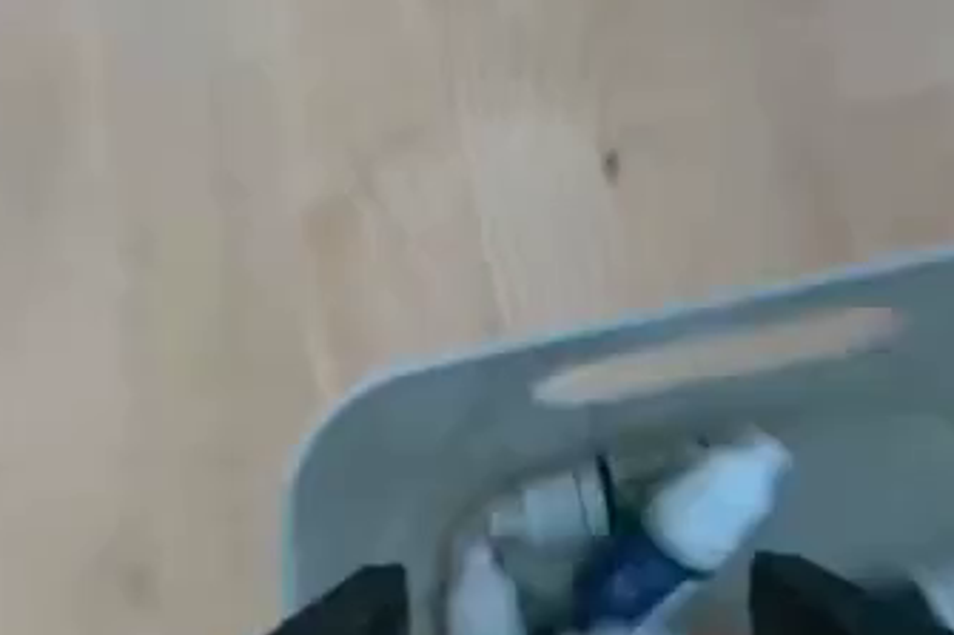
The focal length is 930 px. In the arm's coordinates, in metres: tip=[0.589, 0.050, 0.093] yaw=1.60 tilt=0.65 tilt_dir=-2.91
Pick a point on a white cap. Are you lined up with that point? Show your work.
White cap: at (485, 625)
Where the gripper would land, going straight down: (603, 627)
Error right in the picture ≈ -0.024 m
Error up in the picture ≈ 0.001 m
Picture right, in the arm's axes = (cos(yaw), sin(yaw)) = (cos(1.60), sin(1.60)) = (-0.029, 1.000)
Picture up, in the arm's axes = (-sin(yaw), cos(yaw)) = (-1.000, -0.029)
Move = error right × picture right + error up × picture up = -0.024 × (-0.029, 1.000) + 0.001 × (-1.000, -0.029) = (0.000, -0.024) m
Goal = tip + move = (0.589, 0.050) + (0.000, -0.024) = (0.589, 0.026) m
Distance to move = √(0.000² + (-0.024)²) = 0.024 m
Lined up (within 0.02 m)? 0.024 ≥ 0.02, so no
